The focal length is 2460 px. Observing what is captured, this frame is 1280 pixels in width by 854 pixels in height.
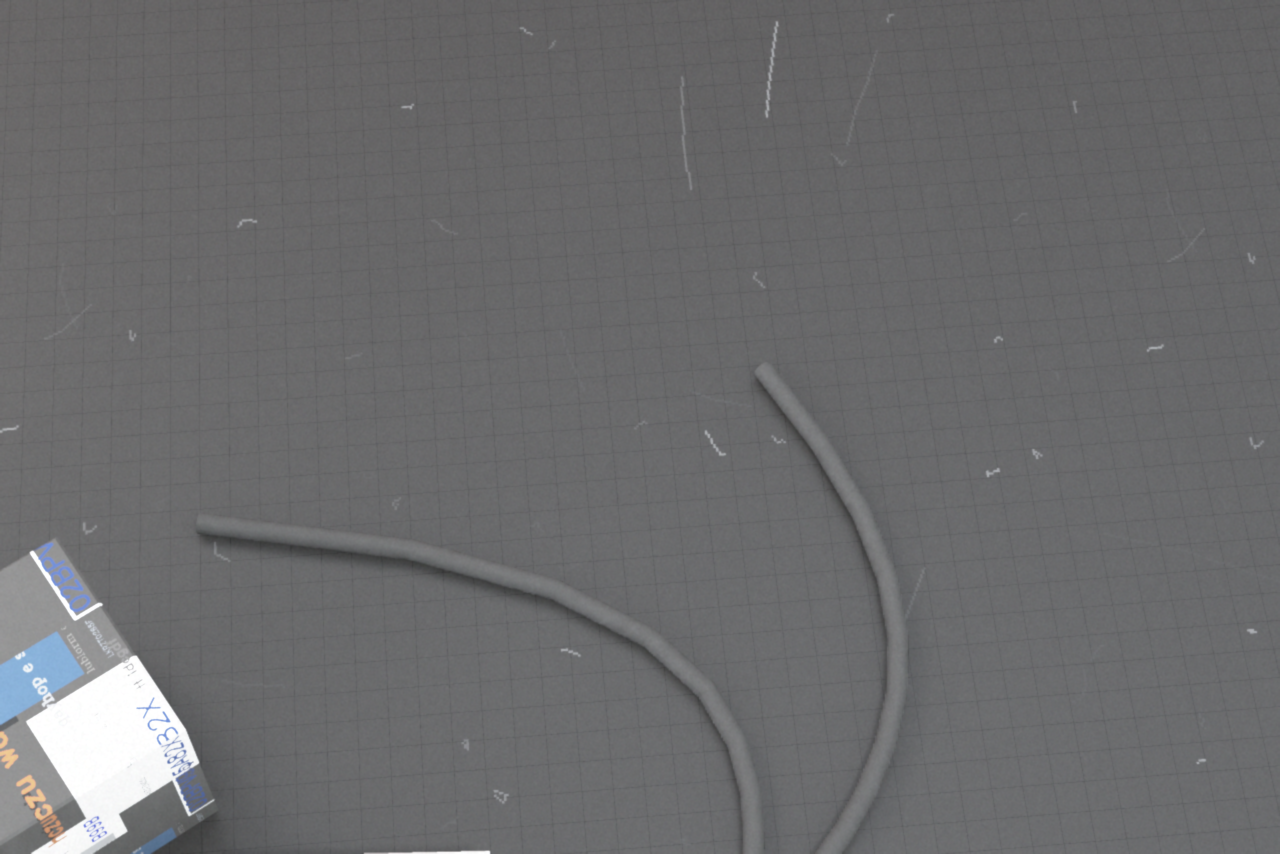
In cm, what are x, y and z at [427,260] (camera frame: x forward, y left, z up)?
(80.3, 6.9, 5.4)

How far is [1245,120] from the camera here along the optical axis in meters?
0.834

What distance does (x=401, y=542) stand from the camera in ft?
2.452

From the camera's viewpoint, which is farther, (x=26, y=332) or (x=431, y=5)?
(x=431, y=5)

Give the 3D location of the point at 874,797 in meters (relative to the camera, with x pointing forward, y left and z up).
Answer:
(0.713, -0.068, -0.108)

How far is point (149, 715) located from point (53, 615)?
1.61 inches

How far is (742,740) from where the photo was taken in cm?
71.9

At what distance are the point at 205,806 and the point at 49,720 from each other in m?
0.066

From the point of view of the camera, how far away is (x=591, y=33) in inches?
33.35

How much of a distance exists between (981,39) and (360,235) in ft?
0.739

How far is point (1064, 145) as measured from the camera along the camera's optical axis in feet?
2.716

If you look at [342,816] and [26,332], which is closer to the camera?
[342,816]

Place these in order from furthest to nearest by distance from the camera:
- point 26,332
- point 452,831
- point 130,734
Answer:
point 26,332
point 452,831
point 130,734

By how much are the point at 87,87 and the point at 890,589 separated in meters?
0.323

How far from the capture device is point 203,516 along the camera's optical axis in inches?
29.56

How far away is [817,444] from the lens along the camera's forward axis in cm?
76.6

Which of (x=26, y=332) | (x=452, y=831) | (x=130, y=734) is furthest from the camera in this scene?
(x=26, y=332)

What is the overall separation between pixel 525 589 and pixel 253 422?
0.105m

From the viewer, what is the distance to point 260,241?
805mm

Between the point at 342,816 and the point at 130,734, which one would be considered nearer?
the point at 130,734

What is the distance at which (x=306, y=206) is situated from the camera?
0.812m

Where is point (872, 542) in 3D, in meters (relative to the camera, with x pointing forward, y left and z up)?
(0.750, -0.071, -0.035)

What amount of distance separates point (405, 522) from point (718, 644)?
104mm
